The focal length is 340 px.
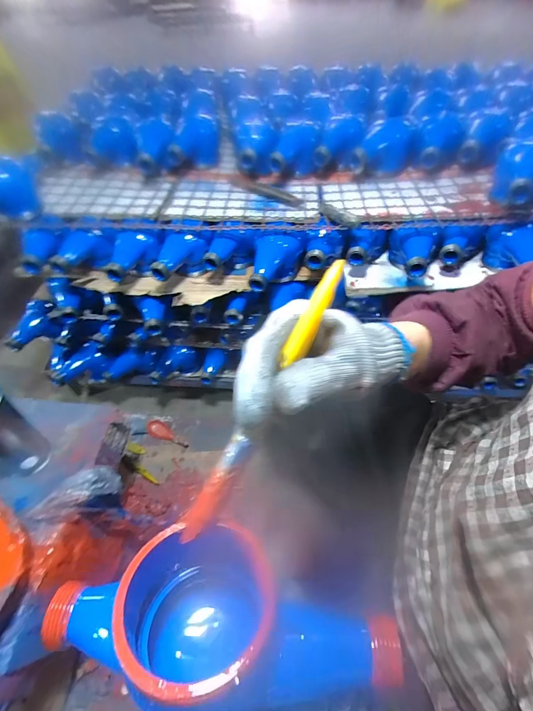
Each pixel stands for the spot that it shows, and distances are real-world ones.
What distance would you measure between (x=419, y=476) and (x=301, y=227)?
398mm

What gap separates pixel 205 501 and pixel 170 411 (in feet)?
2.345

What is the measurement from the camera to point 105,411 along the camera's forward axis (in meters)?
0.579

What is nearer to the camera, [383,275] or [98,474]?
[98,474]

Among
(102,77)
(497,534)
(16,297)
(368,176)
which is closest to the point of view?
(497,534)

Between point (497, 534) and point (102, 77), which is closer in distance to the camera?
point (497, 534)

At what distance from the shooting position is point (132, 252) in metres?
0.599

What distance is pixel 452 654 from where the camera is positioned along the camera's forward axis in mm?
270

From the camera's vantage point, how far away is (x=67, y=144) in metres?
0.665

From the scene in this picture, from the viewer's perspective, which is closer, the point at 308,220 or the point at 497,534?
the point at 497,534

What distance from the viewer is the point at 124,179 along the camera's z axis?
681 mm

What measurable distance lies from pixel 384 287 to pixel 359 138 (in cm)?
26.1

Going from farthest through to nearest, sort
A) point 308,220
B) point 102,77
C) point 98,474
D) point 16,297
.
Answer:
point 16,297 → point 102,77 → point 308,220 → point 98,474

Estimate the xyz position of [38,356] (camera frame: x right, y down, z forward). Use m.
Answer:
(-0.673, 0.004, 1.012)

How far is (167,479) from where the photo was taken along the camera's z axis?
0.754 meters

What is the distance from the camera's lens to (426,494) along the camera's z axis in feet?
1.247

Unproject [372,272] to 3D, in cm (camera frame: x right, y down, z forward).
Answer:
(18.9, -14.8, 61.2)

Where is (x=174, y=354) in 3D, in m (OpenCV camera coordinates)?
(-0.212, -0.002, 0.789)

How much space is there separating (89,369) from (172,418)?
0.727 ft

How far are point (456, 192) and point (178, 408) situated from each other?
29.43 inches

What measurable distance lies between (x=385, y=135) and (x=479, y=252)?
0.867 ft

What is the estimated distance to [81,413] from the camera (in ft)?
1.890

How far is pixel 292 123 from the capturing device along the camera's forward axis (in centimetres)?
62.6
